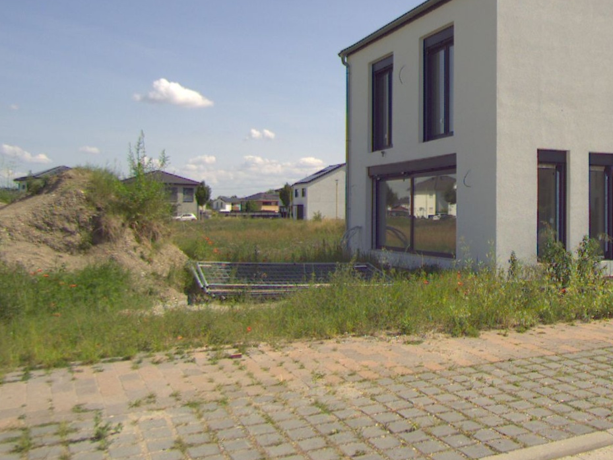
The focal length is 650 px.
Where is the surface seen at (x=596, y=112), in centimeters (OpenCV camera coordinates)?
(624, -243, 1310)

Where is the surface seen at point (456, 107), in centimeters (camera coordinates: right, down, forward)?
(321, -251, 1351)

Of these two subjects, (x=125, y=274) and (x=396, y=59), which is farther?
(x=396, y=59)

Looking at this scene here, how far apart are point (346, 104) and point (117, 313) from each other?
41.3 feet

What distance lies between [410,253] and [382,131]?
399 centimetres

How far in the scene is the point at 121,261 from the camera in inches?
449

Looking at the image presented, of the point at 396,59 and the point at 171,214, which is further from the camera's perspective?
the point at 396,59

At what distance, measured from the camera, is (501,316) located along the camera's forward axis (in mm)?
7434

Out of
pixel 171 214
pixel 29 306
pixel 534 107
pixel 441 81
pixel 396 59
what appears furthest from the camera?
pixel 396 59

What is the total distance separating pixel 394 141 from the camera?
16440 mm

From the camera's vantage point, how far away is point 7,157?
46.5 ft

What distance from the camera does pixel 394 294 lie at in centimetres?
788

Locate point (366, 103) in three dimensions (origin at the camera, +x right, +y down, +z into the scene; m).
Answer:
(1.72, -3.45, 18.32)

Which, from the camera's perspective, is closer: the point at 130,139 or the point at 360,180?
the point at 130,139

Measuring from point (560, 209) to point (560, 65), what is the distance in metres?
2.92

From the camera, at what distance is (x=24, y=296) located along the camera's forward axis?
9.25 metres

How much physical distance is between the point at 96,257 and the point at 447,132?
7.31 meters

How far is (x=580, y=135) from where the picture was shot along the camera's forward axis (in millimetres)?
12979

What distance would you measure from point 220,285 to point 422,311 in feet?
14.2

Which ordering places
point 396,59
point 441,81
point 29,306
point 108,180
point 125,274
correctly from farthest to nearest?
point 396,59
point 441,81
point 108,180
point 125,274
point 29,306

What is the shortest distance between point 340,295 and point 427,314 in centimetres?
110

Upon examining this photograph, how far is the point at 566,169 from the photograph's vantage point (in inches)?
508

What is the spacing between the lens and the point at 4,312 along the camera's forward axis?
8092mm
